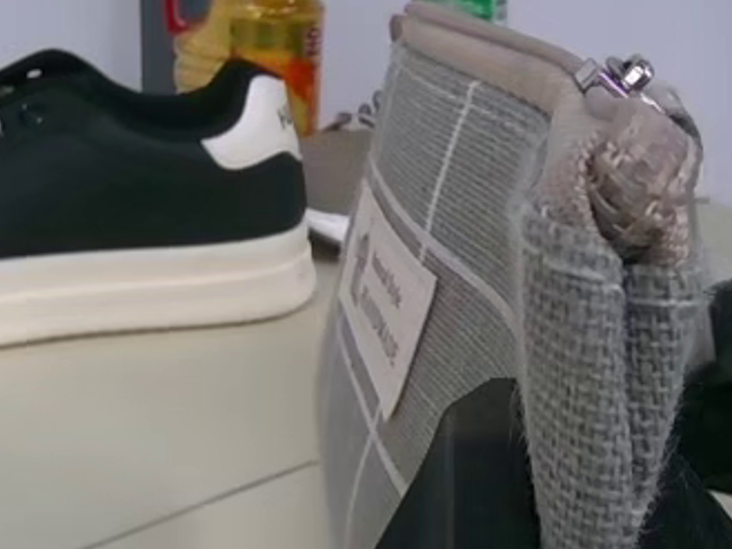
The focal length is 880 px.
Measured in 3D, the distance from the point at x=63, y=114 to the point at x=16, y=421 is 122 mm.
The point at x=112, y=250 lies at roughly 364 mm from the camera.
Relative to the camera, the point at x=486, y=356 sits at a depth of 110 mm.
The photo places the point at x=16, y=421 at a depth of 312 mm.
